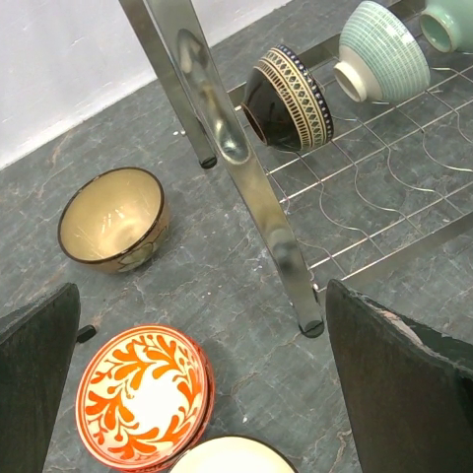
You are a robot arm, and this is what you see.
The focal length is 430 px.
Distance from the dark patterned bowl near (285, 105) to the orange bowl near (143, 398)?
approx. 29.8 centimeters
